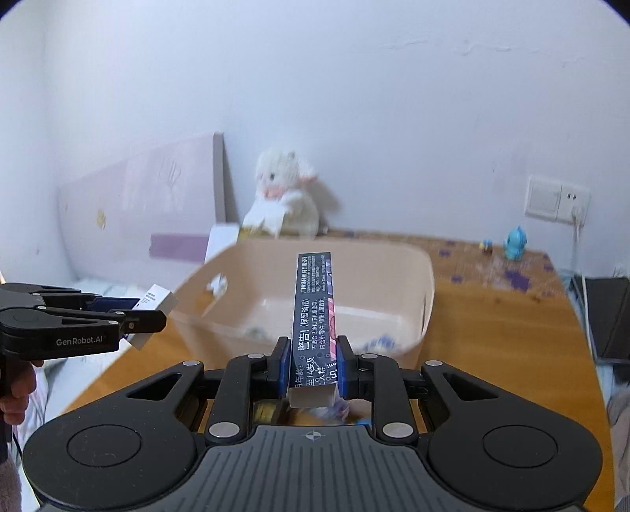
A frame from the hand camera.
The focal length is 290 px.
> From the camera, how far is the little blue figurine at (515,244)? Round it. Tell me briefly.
The camera is 20 inches from the little blue figurine at (515,244).
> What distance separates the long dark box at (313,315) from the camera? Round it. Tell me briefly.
Its depth is about 6 inches.
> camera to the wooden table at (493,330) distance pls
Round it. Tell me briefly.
About 14 inches from the camera.
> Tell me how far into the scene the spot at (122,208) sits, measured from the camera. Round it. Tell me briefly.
Somewhere near 36 inches.
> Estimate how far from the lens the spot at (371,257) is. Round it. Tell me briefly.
That's 16 inches.
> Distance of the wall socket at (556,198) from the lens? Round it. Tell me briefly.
Somewhere near 18 inches.
